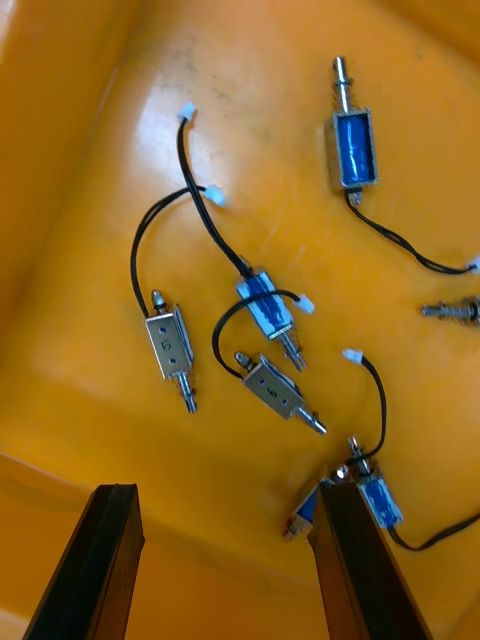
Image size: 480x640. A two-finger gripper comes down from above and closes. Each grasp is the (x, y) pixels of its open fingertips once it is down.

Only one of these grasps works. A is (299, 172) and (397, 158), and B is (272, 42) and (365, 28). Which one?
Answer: A

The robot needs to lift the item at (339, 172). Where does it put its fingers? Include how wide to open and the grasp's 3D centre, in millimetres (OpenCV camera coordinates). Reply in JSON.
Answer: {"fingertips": [[301, 143], [389, 127]], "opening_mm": 38, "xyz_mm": [49, -75, 167]}

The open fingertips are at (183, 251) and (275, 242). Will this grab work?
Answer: Yes

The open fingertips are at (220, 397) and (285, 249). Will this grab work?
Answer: Yes

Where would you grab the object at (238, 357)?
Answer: [[186, 279], [343, 320]]

